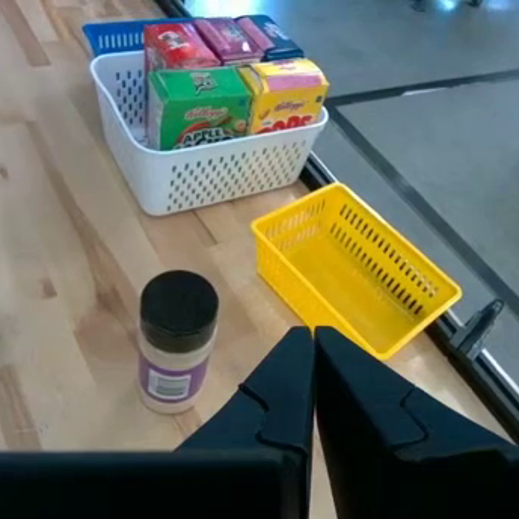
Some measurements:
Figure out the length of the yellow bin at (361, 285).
6 inches
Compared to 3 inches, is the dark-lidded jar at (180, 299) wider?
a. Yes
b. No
b. No
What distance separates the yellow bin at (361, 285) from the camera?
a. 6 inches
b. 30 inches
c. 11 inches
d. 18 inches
d. 18 inches
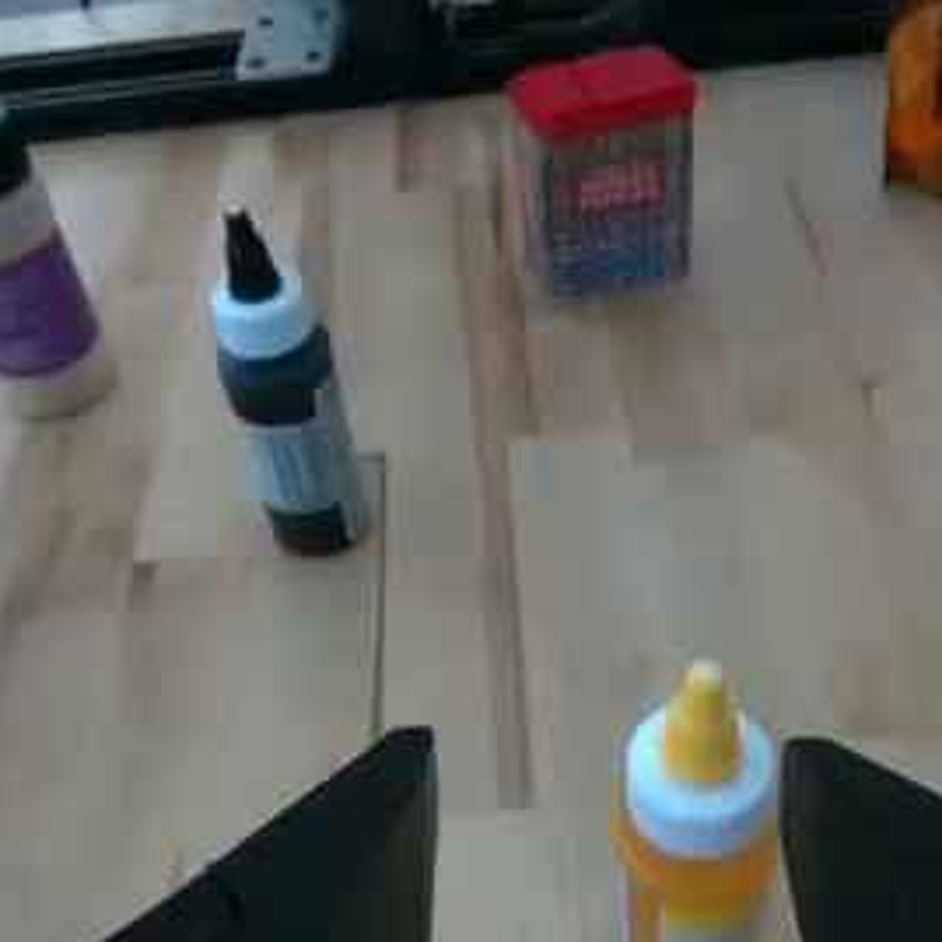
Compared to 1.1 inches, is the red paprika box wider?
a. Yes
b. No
a. Yes
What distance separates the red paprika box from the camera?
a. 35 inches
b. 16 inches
b. 16 inches
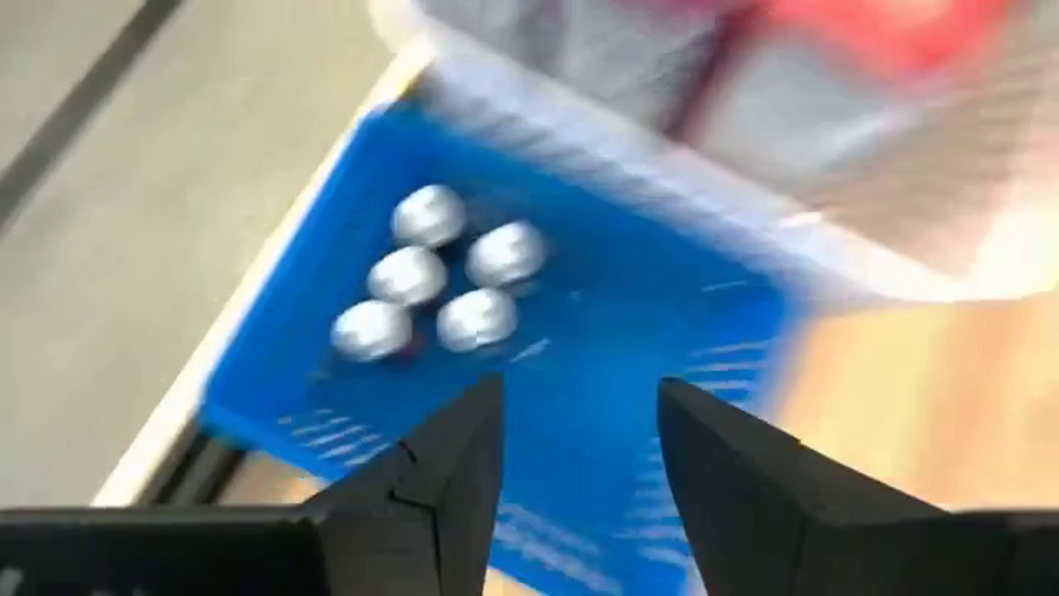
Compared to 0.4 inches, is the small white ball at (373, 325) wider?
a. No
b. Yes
b. Yes
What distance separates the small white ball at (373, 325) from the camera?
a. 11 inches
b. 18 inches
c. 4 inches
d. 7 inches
d. 7 inches
